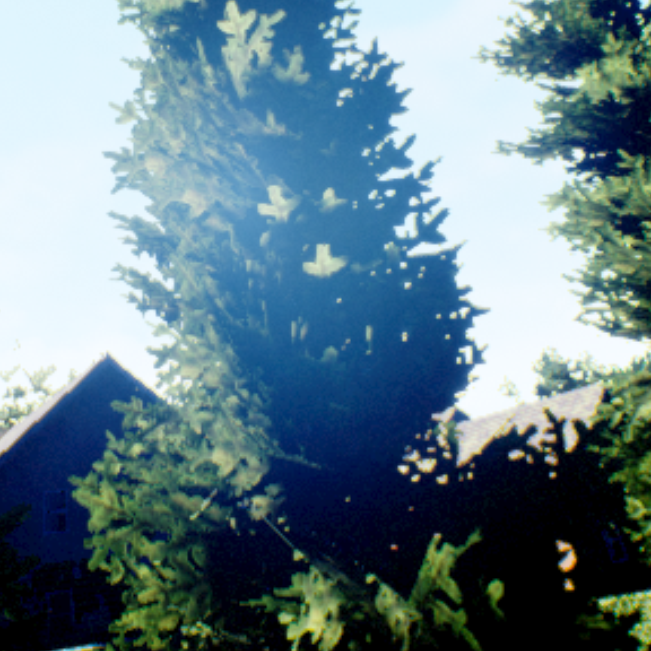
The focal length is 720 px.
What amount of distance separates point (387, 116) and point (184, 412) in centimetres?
424

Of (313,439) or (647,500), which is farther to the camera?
(647,500)

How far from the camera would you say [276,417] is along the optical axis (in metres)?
7.26

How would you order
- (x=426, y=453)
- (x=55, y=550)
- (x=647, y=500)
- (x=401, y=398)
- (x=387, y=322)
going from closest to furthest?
1. (x=387, y=322)
2. (x=401, y=398)
3. (x=426, y=453)
4. (x=647, y=500)
5. (x=55, y=550)

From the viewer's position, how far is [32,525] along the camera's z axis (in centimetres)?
2776

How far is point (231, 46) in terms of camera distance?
8009mm

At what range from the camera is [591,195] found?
14247 millimetres

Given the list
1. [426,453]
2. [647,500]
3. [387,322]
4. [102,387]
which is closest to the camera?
[387,322]

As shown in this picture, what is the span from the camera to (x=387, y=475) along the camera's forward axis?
744cm

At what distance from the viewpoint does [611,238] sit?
13.9 m

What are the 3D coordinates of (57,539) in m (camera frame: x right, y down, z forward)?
(-10.36, 8.11, 28.21)

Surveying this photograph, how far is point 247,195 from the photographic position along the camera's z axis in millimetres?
7706

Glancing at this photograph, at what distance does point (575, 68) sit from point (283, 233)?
11304 millimetres

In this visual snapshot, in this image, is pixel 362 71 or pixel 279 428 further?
pixel 362 71

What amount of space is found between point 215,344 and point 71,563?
24535mm

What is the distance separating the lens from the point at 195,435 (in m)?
7.63

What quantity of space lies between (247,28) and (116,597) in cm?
2625

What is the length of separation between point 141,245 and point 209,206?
1.77 meters

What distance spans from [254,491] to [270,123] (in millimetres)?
3902

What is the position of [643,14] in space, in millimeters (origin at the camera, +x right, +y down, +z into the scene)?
(6411, -6471, 15633)

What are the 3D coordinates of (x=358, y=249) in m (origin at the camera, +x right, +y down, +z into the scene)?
(0.31, -0.83, 7.87)

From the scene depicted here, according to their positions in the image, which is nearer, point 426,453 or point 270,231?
point 270,231

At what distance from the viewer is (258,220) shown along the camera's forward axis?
8633 millimetres
